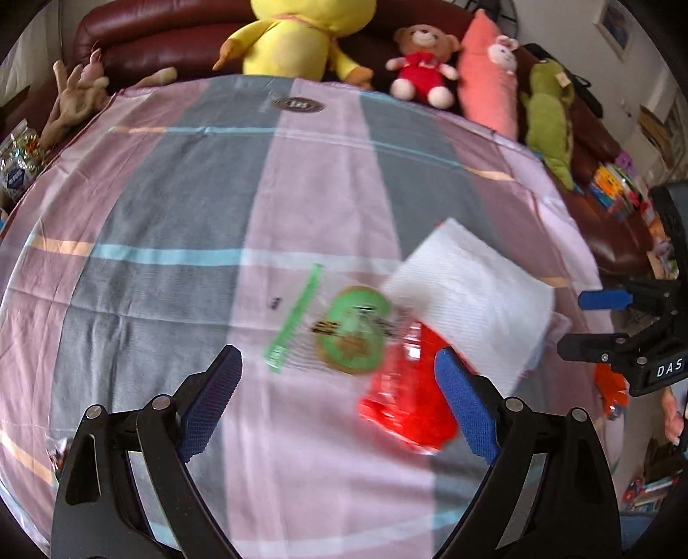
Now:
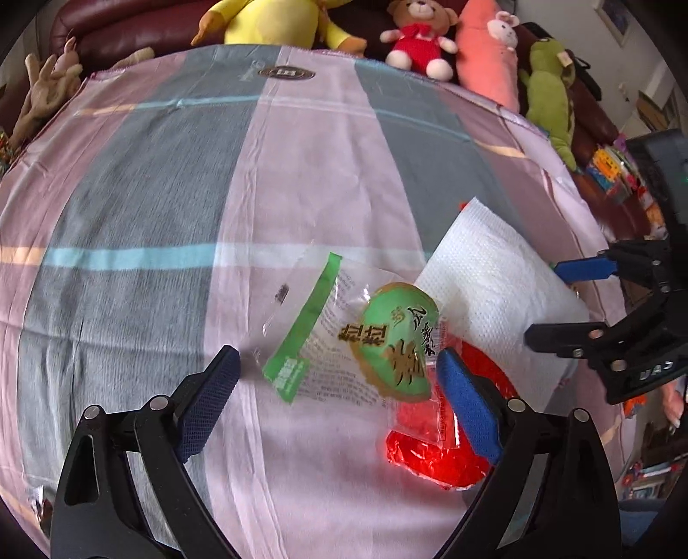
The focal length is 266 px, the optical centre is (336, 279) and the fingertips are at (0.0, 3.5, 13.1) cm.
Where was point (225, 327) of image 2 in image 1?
[249, 308]
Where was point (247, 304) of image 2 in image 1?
[265, 293]
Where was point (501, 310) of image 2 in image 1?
[459, 306]
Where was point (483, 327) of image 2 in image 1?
[442, 318]
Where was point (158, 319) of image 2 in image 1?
[196, 301]
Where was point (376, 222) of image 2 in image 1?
[365, 237]
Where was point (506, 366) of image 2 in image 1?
[465, 352]
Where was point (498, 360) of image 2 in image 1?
[457, 347]
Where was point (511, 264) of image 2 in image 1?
[472, 271]
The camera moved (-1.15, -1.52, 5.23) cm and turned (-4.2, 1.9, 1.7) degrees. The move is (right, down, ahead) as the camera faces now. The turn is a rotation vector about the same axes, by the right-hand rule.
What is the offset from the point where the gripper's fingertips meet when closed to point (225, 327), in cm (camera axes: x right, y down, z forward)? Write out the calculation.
Same point in image 1: (249, 308)
Lens distortion: small
Corrected for the turn = (249, 308) rotated by (4.2, -1.9, -1.7) degrees = (240, 291)
Disparity in y = 291 − 327 = -36 px
Pixels from centre = 291 − 279 = 12 px
Depth = (focal length × move down − pixels from centre × move ahead) / disparity = (266 × (-1.52) − 12 × 5.23) / (-36) = (-404.32 − 62.76) / (-36) = -467.08 / (-36) = 13.0 cm
Right of the camera ≈ -5.8 cm
Down from the camera ≈ 2.5 cm
From the fingertips = (right, down, depth) − fingertips = (-5.8, 2.5, 13.0) − (0.0, 3.5, 13.1) = (-5.8, -1.0, -0.1) cm
If I closed now, would that point be between the fingertips? no
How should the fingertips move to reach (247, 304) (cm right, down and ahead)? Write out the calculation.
Same point in image 1: (265, 293)
Lens distortion: small
Corrected for the turn = (265, 293) rotated by (4.2, -1.9, -1.7) degrees = (256, 276)
Disparity in y = 276 − 304 = -28 px
Pixels from centre = 276 − 279 = -3 px
Depth = (focal length × move down − pixels from centre × move ahead) / disparity = (266 × (-1.52) − (-3) × 5.23) / (-28) = (-404.32 − (-15.69)) / (-28) = -388.63 / (-28) = 13.9 cm
Right of the camera ≈ -4.9 cm
Down from the camera ≈ 1.4 cm
From the fingertips = (right, down, depth) − fingertips = (-4.9, 1.4, 13.9) − (0.0, 3.5, 13.1) = (-4.9, -2.1, 0.8) cm
If I closed now, would that point be between the fingertips? maybe
